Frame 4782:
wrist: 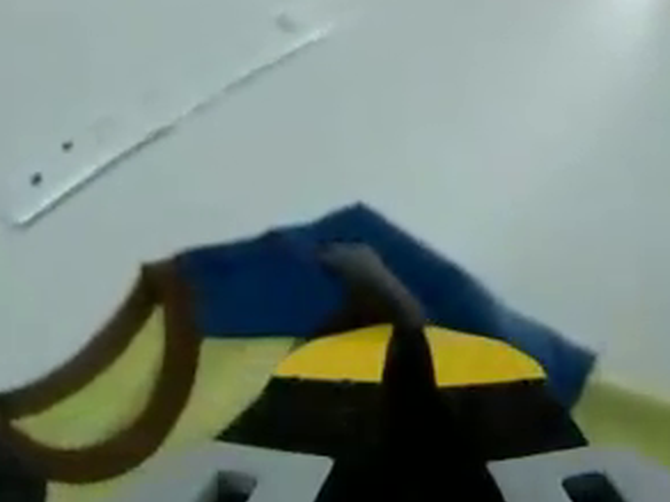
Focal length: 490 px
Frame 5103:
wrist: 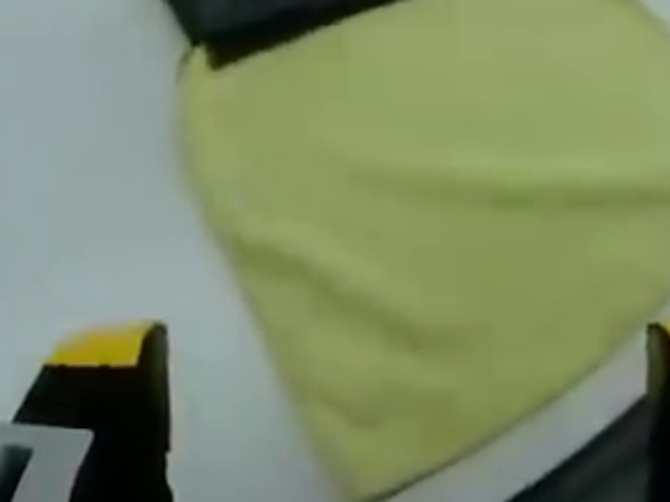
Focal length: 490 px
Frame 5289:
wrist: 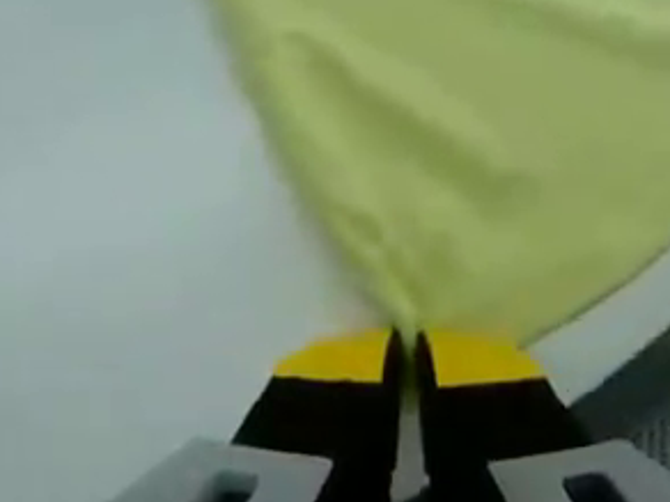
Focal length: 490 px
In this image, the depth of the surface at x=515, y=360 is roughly 4 inches.
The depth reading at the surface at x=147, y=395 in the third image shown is 5 inches.
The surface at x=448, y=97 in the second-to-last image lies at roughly 10 inches from the camera.
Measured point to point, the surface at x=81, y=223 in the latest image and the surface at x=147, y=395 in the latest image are 2 inches apart.
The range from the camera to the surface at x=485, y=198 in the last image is 6 inches.
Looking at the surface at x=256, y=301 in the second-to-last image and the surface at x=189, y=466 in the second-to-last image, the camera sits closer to the surface at x=189, y=466 in the second-to-last image.
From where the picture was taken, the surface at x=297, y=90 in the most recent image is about 6 inches away.
